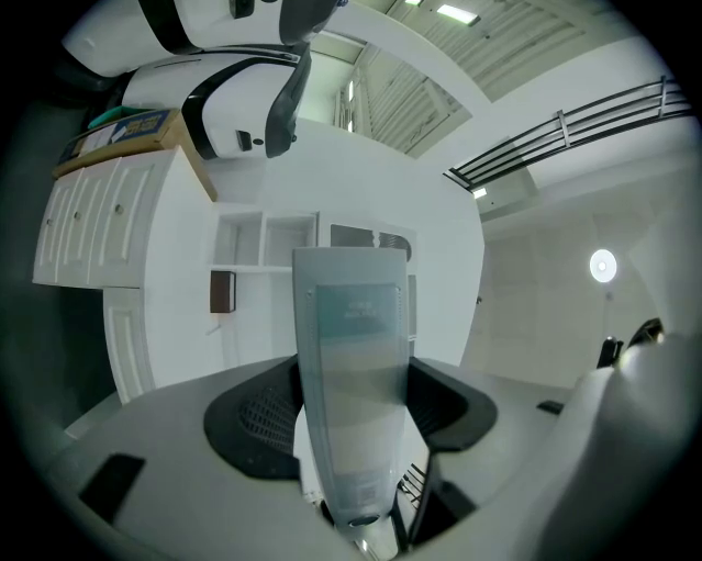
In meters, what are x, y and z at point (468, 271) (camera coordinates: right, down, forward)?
(1.452, -0.105, 1.797)

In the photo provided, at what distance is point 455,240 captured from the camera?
169.9cm

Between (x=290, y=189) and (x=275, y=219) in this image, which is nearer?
(x=275, y=219)

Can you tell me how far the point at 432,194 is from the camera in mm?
1580

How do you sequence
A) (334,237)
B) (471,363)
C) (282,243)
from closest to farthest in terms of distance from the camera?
(334,237) → (282,243) → (471,363)

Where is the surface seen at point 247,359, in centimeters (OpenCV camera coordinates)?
(-59.0, 45.5, 81.0)

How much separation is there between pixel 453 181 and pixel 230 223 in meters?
2.526

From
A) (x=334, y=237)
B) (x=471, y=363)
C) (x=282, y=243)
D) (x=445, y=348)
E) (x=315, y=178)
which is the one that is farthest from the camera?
(x=471, y=363)

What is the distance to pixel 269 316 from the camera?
0.884 m

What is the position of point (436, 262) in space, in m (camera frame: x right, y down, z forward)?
(0.844, -0.172, 1.520)

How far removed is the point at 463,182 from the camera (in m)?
1.964

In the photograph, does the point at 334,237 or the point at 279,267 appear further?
the point at 334,237

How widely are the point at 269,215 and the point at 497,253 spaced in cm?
478.3

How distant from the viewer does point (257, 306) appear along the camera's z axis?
2.810ft

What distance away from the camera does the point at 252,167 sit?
86.7cm

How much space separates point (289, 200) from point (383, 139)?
86.52 inches

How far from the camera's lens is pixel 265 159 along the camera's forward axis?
90.5 cm

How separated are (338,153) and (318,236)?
2.970 feet

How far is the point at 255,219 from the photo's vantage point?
2.464ft

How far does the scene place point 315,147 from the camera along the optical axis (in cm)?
106.2

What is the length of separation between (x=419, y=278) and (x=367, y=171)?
1.022 m

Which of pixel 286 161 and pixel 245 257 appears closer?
pixel 245 257

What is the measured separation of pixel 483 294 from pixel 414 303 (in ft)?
12.942
